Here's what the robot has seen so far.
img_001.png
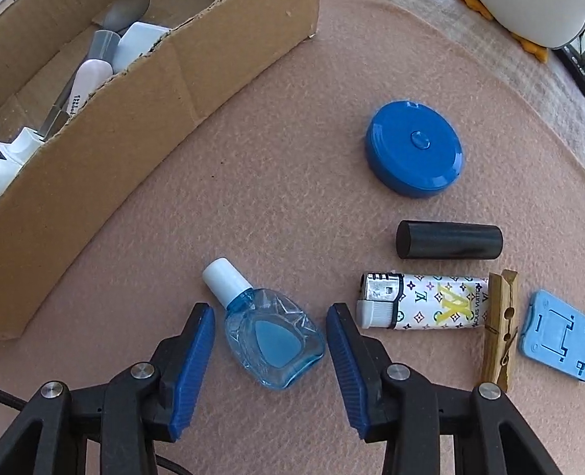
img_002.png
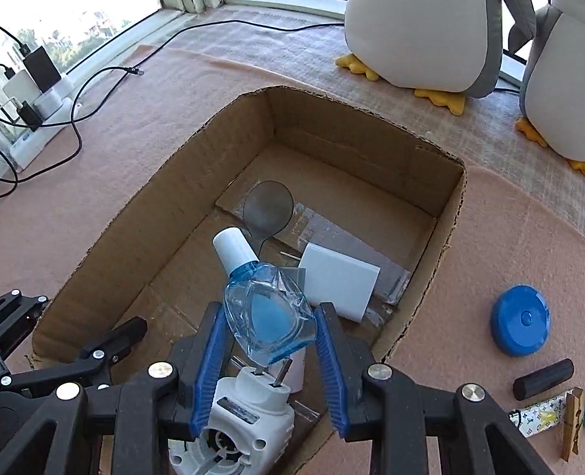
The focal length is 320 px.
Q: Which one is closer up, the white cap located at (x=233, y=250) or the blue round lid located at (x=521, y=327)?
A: white cap
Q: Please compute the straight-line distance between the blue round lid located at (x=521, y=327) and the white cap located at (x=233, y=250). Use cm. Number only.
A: 19
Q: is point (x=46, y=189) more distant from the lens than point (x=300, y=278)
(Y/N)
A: Y
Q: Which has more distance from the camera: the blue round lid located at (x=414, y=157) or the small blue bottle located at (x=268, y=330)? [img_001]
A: blue round lid
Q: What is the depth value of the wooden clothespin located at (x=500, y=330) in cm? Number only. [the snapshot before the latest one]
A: 11
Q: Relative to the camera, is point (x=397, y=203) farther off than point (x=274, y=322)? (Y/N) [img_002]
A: Y
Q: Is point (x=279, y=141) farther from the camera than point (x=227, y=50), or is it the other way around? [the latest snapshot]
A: point (x=227, y=50)
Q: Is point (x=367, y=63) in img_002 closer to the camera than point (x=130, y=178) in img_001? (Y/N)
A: N
